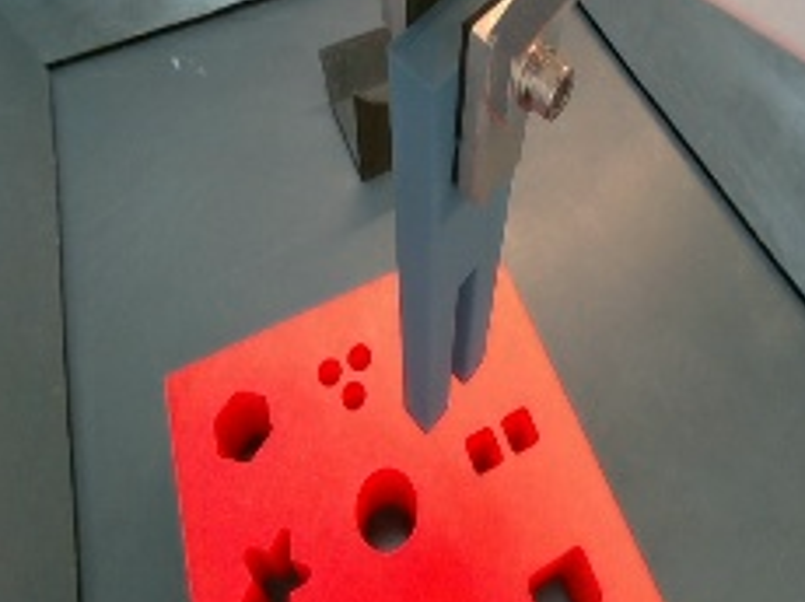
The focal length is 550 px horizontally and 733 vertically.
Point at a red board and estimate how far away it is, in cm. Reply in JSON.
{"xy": [516, 565], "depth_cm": 29.3}
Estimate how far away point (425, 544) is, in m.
0.30
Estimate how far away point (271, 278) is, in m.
0.43
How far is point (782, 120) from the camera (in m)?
0.45
